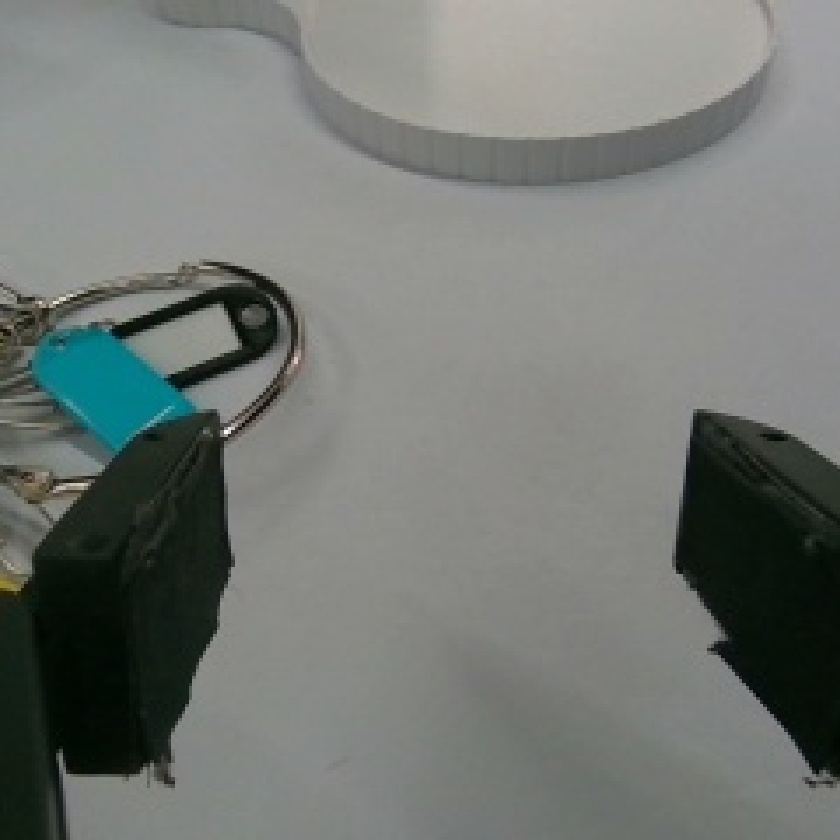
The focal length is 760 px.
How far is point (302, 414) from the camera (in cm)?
18.7
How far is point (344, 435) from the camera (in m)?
0.182
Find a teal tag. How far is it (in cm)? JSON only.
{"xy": [92, 376], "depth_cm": 18.2}
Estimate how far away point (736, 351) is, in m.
0.190
